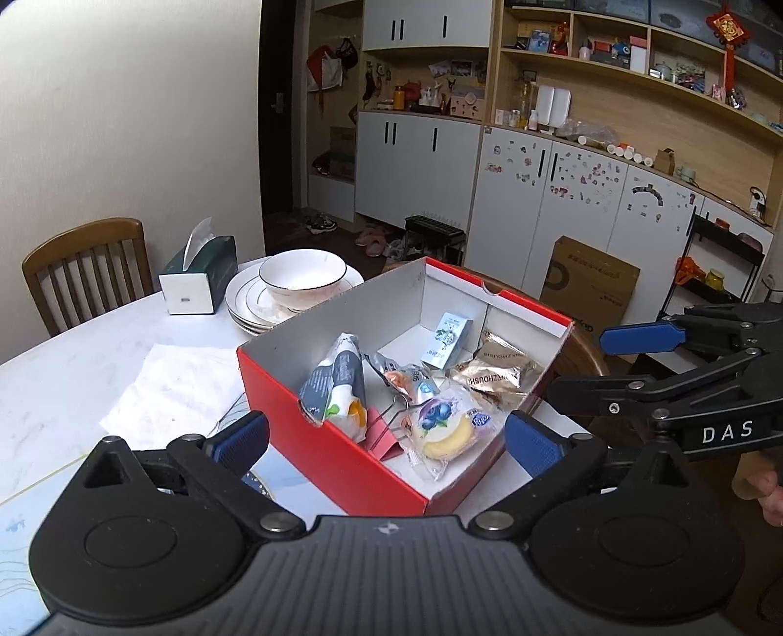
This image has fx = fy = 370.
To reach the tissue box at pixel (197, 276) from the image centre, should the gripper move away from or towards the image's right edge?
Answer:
Away from
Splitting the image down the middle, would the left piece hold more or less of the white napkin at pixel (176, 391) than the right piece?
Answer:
More
